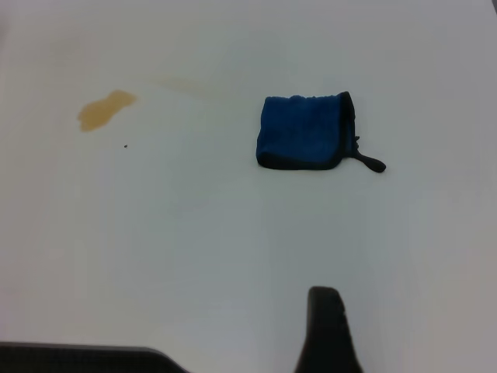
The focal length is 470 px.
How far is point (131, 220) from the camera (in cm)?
53.9
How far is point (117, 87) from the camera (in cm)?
65.1
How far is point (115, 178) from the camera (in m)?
0.570
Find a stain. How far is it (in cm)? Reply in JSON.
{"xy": [97, 113], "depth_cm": 62.7}
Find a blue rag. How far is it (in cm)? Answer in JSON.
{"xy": [307, 132], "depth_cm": 58.4}
